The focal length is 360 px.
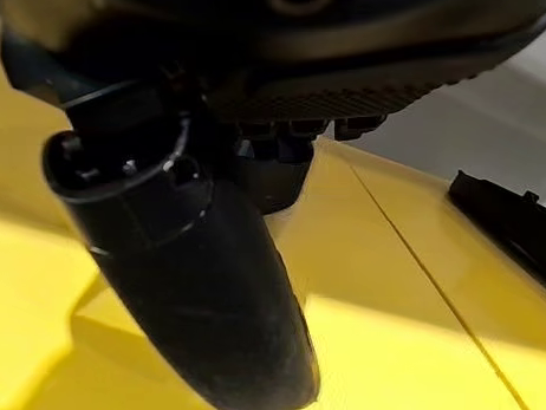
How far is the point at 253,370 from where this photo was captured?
0.067 meters

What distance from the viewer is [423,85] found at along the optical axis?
0.058 metres

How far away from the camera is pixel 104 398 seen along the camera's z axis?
0.311 ft

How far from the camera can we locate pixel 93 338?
10.9 cm

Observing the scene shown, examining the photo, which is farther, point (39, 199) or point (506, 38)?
point (39, 199)

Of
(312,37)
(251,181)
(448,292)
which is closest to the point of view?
(312,37)

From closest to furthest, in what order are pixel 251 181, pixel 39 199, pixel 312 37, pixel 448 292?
pixel 312 37 → pixel 251 181 → pixel 39 199 → pixel 448 292

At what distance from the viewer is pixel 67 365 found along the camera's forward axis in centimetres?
9.9

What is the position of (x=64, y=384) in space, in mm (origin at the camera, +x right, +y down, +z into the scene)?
(-56, 48, 94)

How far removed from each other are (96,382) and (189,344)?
5.5 centimetres

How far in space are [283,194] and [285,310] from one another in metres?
0.030

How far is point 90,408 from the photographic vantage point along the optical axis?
9.2 cm

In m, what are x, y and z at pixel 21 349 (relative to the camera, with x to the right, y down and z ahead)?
(-0.070, 0.040, 0.098)

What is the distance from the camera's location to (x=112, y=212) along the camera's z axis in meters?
0.052

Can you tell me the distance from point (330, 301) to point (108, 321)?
93 mm

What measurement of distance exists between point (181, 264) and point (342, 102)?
39mm

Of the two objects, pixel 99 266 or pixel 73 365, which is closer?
pixel 99 266

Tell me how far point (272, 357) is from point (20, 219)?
12.6 centimetres

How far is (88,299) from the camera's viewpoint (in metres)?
0.120

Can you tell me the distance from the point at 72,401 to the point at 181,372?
0.047m

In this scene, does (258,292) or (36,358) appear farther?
(36,358)

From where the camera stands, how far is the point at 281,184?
0.085 m

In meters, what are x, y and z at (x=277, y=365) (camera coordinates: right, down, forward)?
(0.001, 0.031, 0.069)
